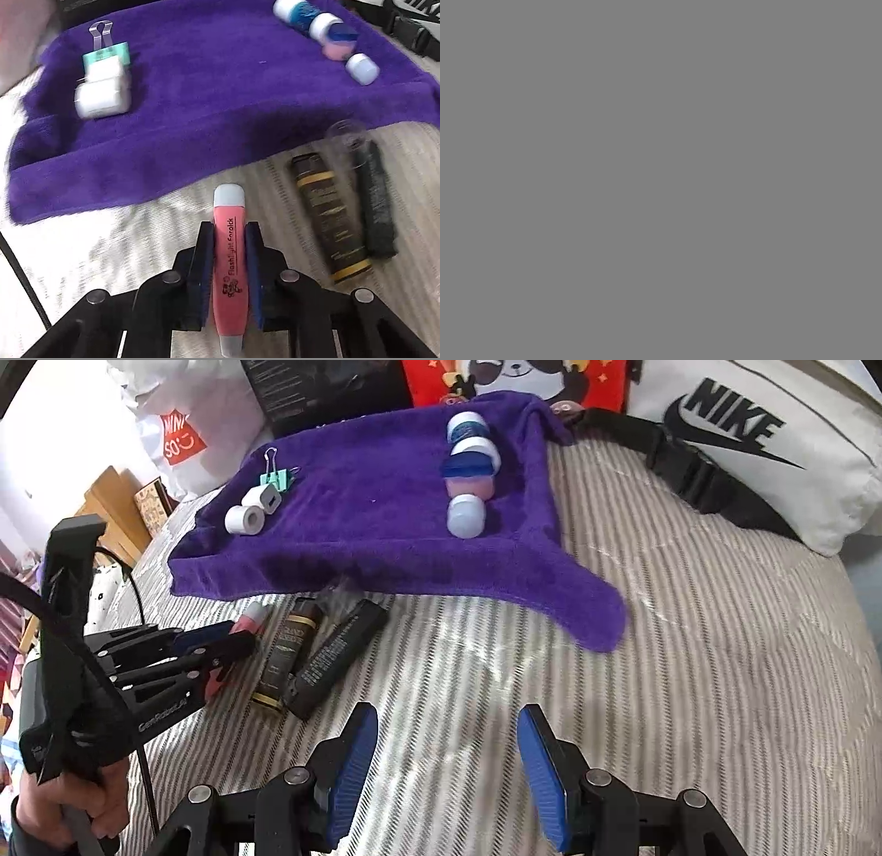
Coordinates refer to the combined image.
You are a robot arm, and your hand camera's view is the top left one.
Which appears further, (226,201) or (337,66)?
(337,66)

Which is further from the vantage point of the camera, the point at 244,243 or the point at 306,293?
the point at 244,243

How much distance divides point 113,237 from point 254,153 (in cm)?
9.7

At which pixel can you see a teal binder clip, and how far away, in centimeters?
[105, 53], 19.0 centimeters

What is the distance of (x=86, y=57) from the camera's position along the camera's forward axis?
18.8 cm

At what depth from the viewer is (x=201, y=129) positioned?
12.0 cm

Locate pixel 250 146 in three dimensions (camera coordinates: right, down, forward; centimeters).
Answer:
(1.7, -1.8, 13.7)

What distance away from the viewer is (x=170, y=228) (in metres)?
0.13

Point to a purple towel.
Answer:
(216, 106)

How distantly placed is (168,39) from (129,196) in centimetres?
18.2

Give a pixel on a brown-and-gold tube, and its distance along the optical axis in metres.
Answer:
(331, 221), 0.120 metres

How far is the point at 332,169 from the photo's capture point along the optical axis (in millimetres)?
145

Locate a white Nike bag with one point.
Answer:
(427, 5)

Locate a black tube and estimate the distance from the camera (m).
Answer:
(373, 201), 0.123 m

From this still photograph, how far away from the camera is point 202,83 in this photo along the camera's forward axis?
0.606 ft

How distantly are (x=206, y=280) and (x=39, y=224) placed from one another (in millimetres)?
129

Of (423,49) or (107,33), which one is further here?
(423,49)

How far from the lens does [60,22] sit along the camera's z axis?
0.22 m

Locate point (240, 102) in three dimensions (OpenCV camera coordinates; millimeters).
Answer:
(15, -55, 172)

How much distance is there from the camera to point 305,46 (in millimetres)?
212

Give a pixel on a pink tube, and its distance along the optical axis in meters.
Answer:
(229,261), 0.112 meters

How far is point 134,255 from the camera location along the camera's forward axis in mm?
125

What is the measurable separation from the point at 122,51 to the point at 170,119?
0.10 metres
